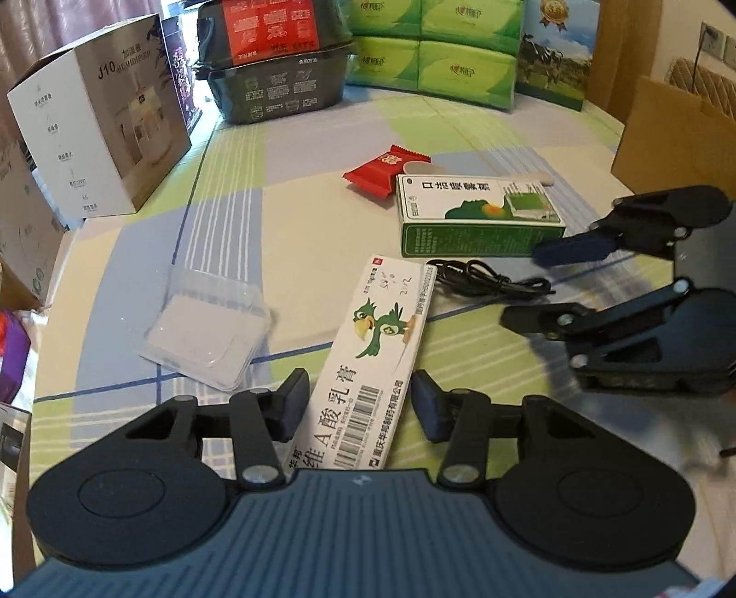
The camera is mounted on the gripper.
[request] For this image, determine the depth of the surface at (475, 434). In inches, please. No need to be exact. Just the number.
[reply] 3
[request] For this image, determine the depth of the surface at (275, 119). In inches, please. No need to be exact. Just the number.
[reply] 15
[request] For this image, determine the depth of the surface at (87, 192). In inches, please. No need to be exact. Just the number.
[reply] 10
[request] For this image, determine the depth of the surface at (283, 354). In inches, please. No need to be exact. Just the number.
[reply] 7
